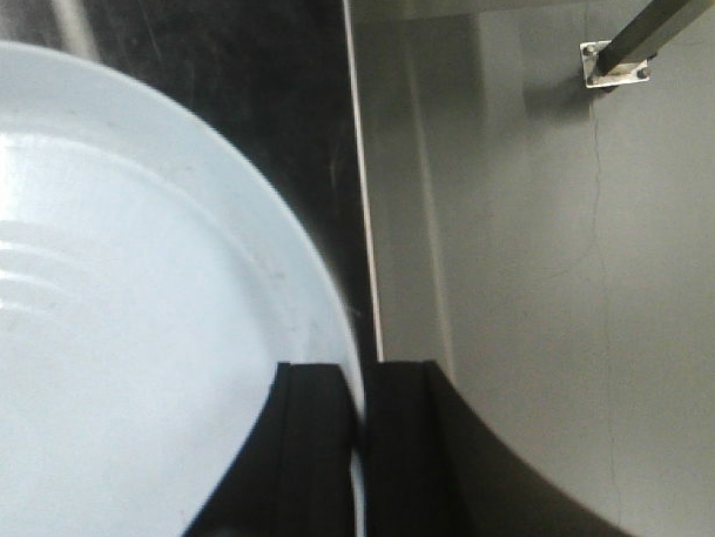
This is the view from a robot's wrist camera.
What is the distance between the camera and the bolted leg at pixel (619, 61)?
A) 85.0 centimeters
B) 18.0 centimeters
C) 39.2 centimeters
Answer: A)
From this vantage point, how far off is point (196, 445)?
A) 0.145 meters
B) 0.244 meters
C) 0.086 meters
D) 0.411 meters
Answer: A)
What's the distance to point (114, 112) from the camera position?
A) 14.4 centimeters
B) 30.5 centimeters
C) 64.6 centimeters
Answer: A)
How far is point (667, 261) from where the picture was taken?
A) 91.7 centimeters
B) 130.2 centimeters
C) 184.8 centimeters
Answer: A)
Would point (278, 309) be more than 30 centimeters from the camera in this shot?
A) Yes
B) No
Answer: B)
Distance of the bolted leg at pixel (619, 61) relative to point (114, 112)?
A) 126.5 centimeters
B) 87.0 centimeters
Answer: B)
